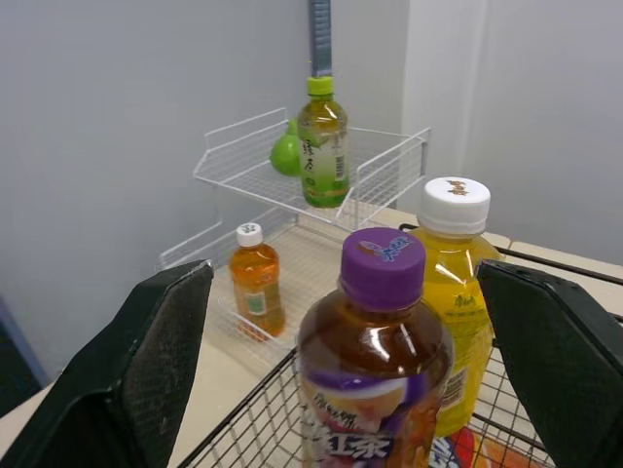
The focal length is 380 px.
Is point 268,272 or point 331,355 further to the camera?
point 268,272

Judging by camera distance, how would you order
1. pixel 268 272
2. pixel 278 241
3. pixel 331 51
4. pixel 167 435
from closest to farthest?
pixel 167 435, pixel 268 272, pixel 278 241, pixel 331 51

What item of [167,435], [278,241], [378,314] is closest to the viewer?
[167,435]

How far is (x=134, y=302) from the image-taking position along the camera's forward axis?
0.073 meters

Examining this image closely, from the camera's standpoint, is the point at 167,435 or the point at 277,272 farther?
the point at 277,272

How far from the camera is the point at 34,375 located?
59.2 cm

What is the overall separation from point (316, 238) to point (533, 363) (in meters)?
0.632

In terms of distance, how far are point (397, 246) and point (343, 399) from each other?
5.8 cm

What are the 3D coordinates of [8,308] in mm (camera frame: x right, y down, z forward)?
(-454, 109, 563)

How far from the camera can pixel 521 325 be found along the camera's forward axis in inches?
3.18

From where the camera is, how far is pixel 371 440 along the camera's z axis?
144 millimetres

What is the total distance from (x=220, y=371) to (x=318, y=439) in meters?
0.341

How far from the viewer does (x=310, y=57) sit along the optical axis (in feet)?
3.028

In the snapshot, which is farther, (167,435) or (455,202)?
(455,202)

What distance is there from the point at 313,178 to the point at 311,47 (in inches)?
23.15

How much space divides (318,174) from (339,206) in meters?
0.050

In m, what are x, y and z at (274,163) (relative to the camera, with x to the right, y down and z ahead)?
(-0.060, -0.107, 0.577)

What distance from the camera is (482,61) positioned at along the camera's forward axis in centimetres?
111.7

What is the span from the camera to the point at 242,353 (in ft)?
1.602

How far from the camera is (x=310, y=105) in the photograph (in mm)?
445

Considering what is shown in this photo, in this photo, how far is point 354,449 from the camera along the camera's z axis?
0.147 metres

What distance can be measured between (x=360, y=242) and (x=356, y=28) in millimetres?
850

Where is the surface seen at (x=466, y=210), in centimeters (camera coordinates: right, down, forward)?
(6.8, -1.1, 17.0)
